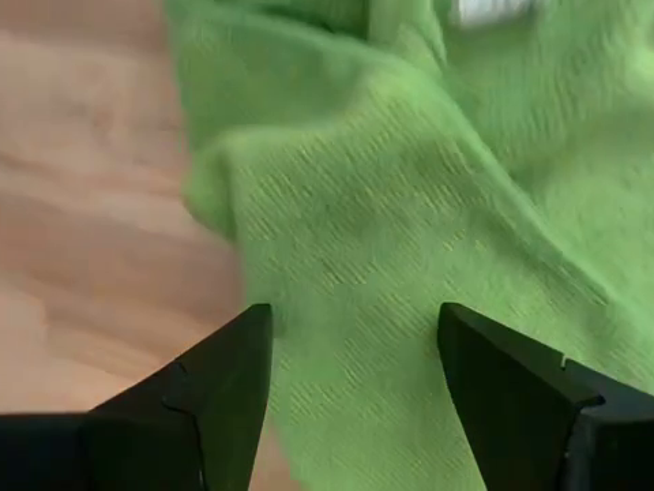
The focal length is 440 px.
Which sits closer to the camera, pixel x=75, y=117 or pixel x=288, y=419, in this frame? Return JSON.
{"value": "pixel x=288, y=419"}
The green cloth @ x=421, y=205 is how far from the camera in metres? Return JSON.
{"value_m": 0.120}
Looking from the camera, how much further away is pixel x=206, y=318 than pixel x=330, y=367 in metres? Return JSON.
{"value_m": 0.038}
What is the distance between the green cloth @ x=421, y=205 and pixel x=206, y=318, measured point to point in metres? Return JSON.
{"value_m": 0.094}
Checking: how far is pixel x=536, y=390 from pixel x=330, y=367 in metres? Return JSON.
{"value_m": 0.070}
